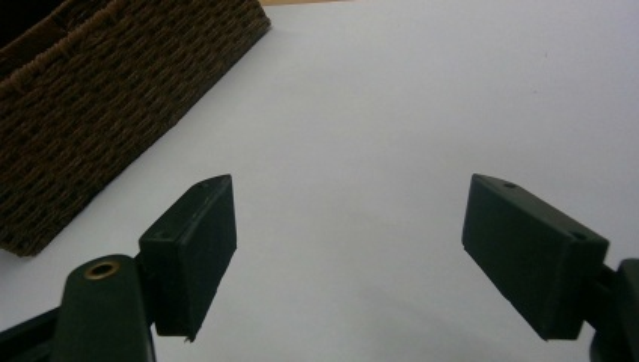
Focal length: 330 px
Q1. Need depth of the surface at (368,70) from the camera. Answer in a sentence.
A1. Along the camera's viewing axis, the surface at (368,70) is 29.8 cm out.

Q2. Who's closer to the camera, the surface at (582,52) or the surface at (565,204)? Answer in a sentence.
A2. Out of the surface at (582,52) and the surface at (565,204), closest to the camera is the surface at (565,204).

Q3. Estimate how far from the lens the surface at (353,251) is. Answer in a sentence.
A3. Seen from the camera, the surface at (353,251) lies at a depth of 19.7 cm.

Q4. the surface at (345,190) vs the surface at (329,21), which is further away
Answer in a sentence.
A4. In this photo, of the surface at (345,190) and the surface at (329,21), the more distant one is the surface at (329,21).

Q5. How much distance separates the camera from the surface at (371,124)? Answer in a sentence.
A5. As far as I can tell, the surface at (371,124) is 25.5 cm from the camera.

